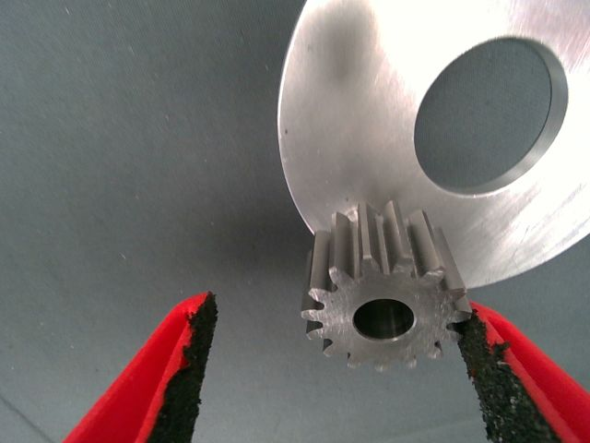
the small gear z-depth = 8.3 cm
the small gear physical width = 3.9 cm
